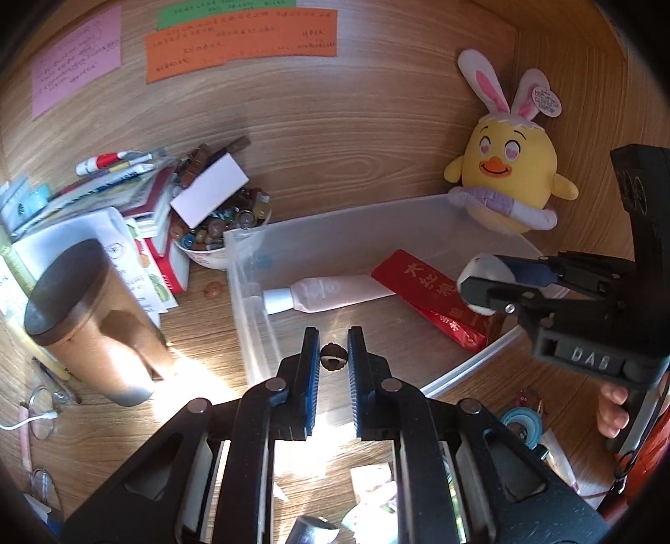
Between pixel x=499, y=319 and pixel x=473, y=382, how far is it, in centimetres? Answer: 6 centimetres
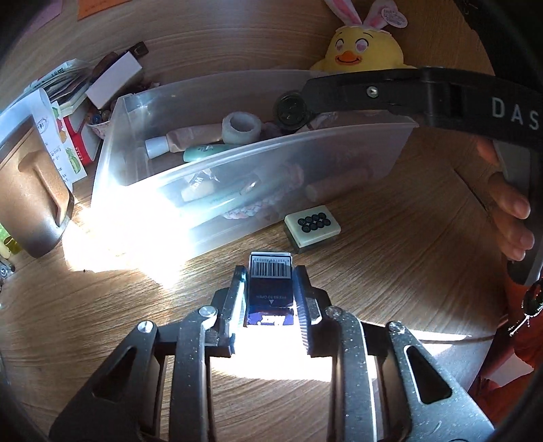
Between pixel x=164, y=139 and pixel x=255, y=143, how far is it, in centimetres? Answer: 15 centimetres
